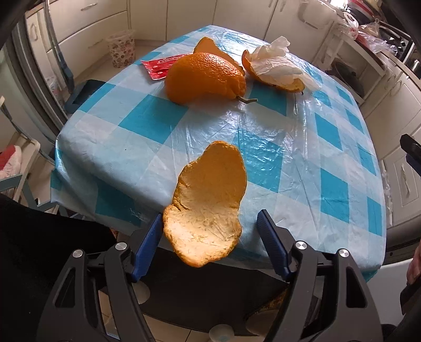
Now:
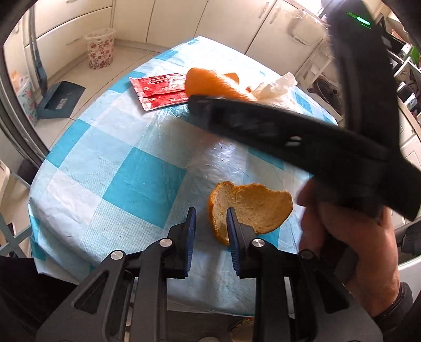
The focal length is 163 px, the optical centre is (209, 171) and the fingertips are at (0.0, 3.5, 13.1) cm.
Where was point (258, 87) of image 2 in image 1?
[255, 51]
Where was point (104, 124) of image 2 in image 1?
[127, 83]
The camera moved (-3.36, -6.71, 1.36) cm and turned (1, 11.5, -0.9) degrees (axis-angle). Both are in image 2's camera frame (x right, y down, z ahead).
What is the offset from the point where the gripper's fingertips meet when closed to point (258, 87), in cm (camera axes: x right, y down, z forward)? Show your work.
Same point in image 1: (255, 51)
Lens distortion: too large to triangulate
Estimated depth ≈ 19.1 cm
Right of the camera ≈ 6.5 cm
Down from the camera ≈ -11.2 cm
From the fingertips = (right, down, depth) − fingertips = (6.5, -11.2, 19.1) − (0.0, 3.5, 13.1) = (6.5, -14.7, 6.0) cm
Would the fingertips close on that exact spot? no
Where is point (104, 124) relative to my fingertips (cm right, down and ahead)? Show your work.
Same point in image 1: (127, 83)
Lens distortion: too large to triangulate
Estimated depth ≈ 13.6 cm
Right of the camera ≈ -10.7 cm
Down from the camera ≈ -4.8 cm
From the fingertips = (right, down, depth) − fingertips = (-10.7, -4.8, 13.6) − (0.0, 3.5, 13.1) = (-10.7, -8.3, 0.5) cm
Would the fingertips close on that exact spot? no
